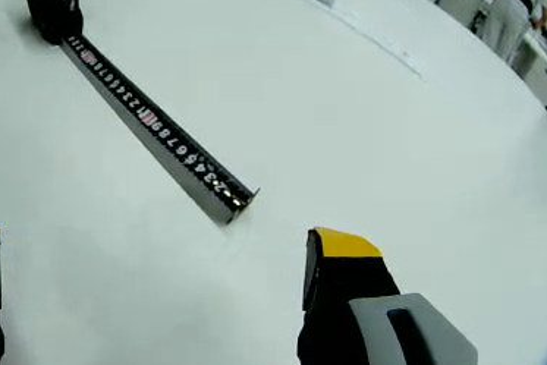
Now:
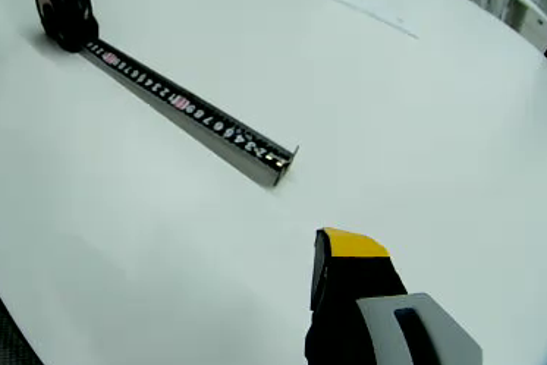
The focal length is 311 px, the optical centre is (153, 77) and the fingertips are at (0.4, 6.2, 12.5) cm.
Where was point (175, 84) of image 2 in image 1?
[145, 96]
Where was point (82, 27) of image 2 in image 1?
[66, 19]
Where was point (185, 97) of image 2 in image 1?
[153, 112]
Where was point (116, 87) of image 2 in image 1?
[89, 89]
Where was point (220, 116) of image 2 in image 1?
[185, 139]
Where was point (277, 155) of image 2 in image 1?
[235, 193]
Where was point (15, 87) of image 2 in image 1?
out of view
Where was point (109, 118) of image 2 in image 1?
[74, 122]
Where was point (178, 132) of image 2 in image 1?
[140, 149]
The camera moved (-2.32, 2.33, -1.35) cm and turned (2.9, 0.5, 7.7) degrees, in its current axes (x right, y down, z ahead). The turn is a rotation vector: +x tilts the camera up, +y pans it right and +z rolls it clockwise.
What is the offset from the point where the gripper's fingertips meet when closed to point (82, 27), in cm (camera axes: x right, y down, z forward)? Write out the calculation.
In image 1: (66, 19)
Lens distortion: too large to triangulate
Depth by eye ≈ 33.9 cm
Right of the camera ≈ -7.8 cm
Down from the camera ≈ -5.6 cm
From the fingertips = (right, down, depth) − fingertips = (-7.8, -5.6, 33.9) − (0.4, 6.2, 12.5) = (-8.2, -11.8, 21.4) cm
Between the fingers? no
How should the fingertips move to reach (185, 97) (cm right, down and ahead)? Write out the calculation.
In image 1: (153, 112)
Lens distortion: small
Corrected for the turn = (153, 112) rotated by (-2.9, -0.5, -7.7) degrees = (156, 128)
Disparity in y = 128 − 97 = 31 px
Pixels from centre = 128 − 77 = 51 px
Depth = (focal length × move down − pixels from centre × move ahead) ÷ disparity = (311 × 2.33 − 51 × (-1.35)) ÷ 31 = (724.63 − (-68.85)) ÷ 31 = 793.48 ÷ 31 = 25.6 cm
Right of the camera = (x − centre x) × depth ÷ focal length = (185 − 153) × 25.6 ÷ 311 = 2.6 cm
Down from the camera = (y − centre y) × depth ÷ focal length = (97 − 77) × 25.6 ÷ 311 = 1.6 cm
From the fingertips = (right, down, depth) − fingertips = (2.6, 1.6, 25.6) − (0.4, 6.2, 12.5) = (2.2, -4.6, 13.1) cm
Between the fingers? no
